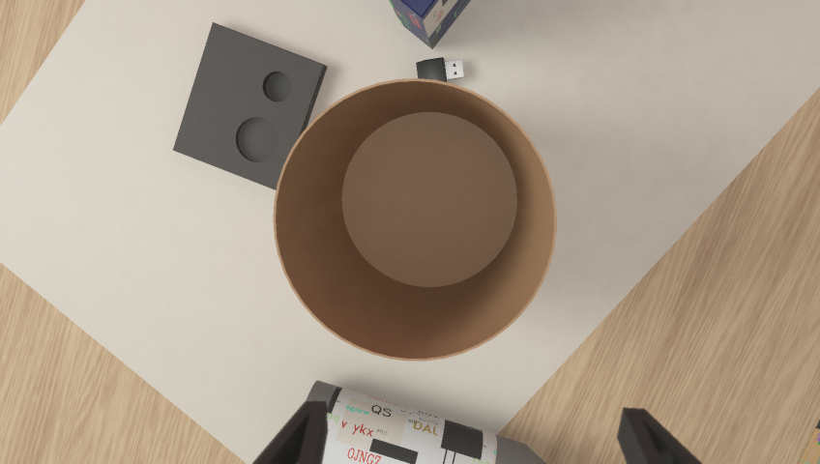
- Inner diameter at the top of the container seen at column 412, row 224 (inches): 5.3 inches
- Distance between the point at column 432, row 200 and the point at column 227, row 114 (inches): 6.0 inches
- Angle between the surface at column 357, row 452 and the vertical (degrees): 69 degrees
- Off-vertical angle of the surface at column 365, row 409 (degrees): 18 degrees
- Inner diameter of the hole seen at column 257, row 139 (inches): 1.2 inches
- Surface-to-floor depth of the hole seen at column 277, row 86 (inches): 0.3 inches
